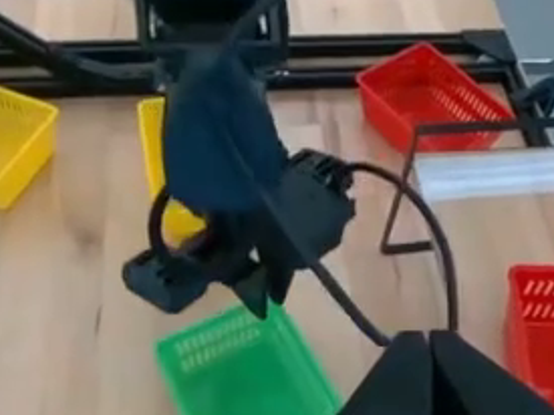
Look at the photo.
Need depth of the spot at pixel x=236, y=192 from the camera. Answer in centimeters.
approximately 37.1 cm
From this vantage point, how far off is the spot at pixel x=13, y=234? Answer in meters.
approximately 0.663 m
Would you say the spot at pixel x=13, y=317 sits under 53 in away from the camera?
yes
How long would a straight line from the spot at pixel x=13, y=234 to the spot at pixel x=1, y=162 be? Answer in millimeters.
approximately 86 mm
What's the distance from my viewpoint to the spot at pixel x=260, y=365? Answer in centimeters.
approximately 58.4 cm
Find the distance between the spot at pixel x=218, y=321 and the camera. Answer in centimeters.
approximately 56.2 cm
